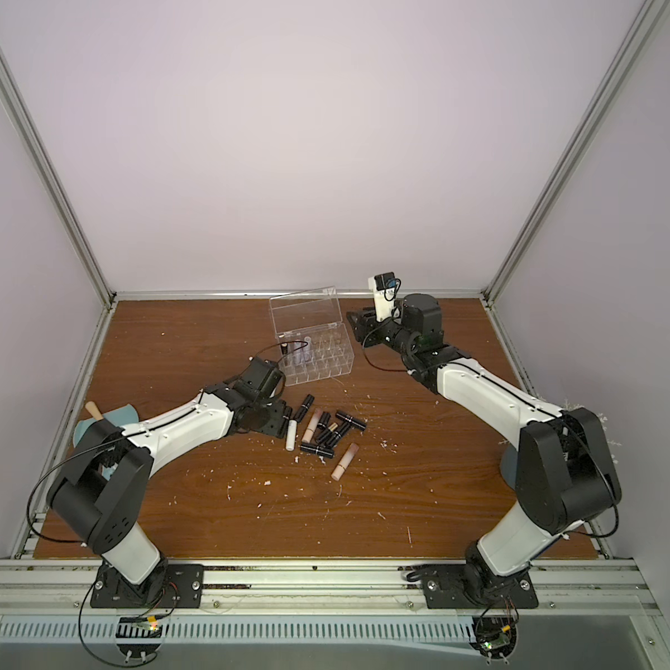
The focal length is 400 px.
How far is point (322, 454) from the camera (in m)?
0.902
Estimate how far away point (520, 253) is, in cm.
111.1
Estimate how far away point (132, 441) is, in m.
0.486
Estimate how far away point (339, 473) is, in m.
0.871
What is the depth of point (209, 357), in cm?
110.0
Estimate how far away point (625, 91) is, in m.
0.797
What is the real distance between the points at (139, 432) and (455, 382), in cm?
46.0
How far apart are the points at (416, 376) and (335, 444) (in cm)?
31.2
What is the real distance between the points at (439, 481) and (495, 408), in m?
0.403
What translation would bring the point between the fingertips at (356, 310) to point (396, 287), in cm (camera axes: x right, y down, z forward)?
5.1, -3.6, -12.9
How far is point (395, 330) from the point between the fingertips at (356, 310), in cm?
14.6
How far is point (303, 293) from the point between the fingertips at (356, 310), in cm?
18.1
